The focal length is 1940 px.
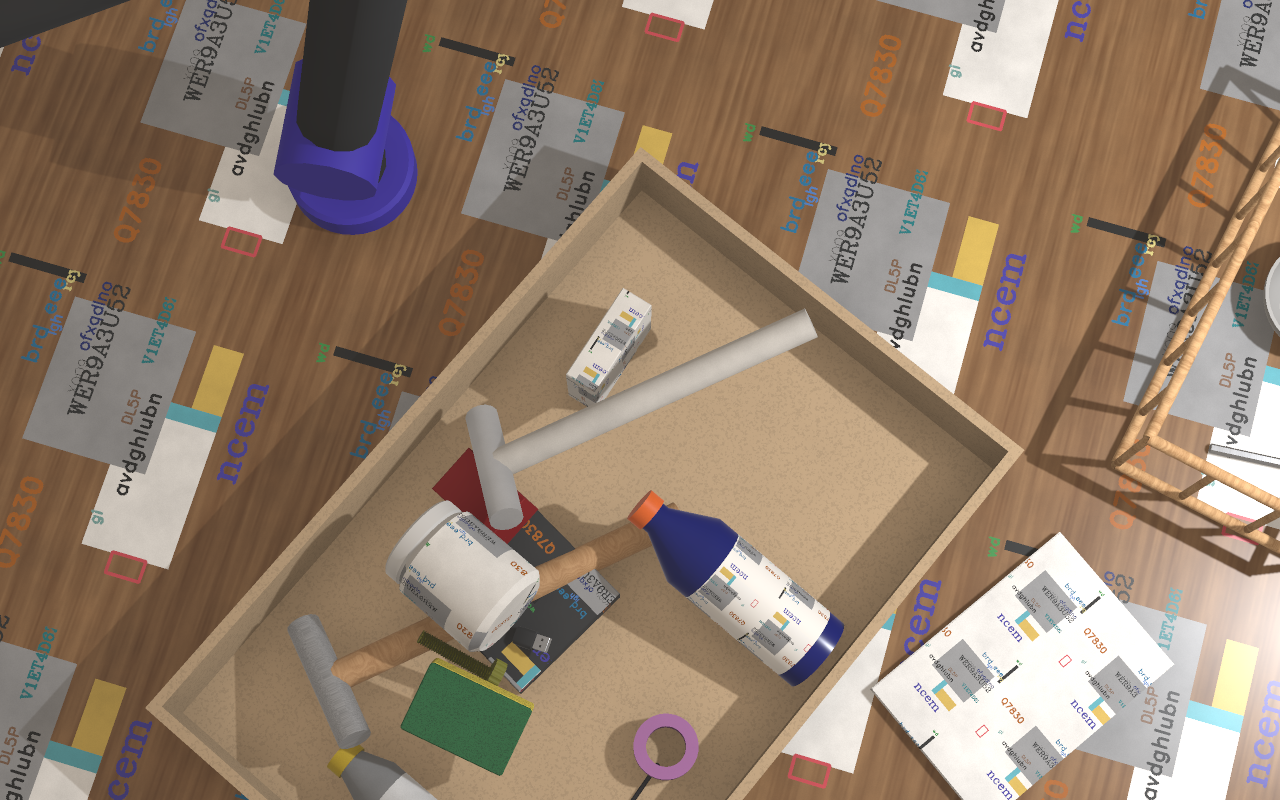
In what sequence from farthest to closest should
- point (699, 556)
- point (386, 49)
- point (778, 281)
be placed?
point (778, 281)
point (699, 556)
point (386, 49)

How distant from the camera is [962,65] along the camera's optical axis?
1.710 meters

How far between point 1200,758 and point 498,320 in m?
0.671

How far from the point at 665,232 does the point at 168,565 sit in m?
0.503

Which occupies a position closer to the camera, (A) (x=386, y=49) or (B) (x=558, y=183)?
(A) (x=386, y=49)

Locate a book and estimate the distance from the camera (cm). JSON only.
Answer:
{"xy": [1022, 676], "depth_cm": 158.0}

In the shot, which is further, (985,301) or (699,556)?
(985,301)

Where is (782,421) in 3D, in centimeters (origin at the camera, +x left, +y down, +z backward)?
(-12.0, 1.8, -163.4)

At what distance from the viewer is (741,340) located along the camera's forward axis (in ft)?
4.974

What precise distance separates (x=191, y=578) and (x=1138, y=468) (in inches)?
31.14

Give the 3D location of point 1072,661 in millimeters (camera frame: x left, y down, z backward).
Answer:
(-352, 213, -1583)

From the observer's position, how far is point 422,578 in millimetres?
1487

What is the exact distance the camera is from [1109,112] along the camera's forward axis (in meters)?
1.700

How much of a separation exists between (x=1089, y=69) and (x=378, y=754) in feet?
2.783

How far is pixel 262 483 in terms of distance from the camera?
5.329ft

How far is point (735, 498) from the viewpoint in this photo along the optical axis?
63.76 inches

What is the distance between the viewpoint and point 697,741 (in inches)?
61.13

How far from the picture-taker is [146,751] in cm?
157.5
